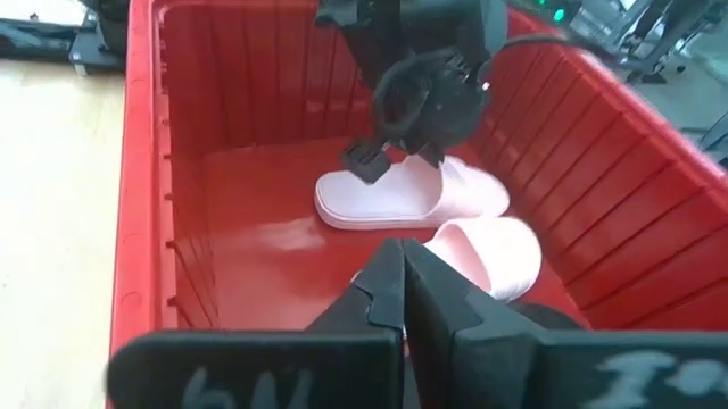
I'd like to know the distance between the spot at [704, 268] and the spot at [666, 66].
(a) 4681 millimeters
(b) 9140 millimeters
(a)
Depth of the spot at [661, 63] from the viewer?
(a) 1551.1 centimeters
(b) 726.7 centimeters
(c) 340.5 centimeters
(c)
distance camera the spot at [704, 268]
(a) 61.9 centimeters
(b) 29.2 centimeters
(b)
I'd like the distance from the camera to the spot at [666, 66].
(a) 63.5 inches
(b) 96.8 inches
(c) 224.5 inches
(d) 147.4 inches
(d)
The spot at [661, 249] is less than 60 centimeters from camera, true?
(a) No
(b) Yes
(b)
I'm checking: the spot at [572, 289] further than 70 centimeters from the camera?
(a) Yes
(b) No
(b)
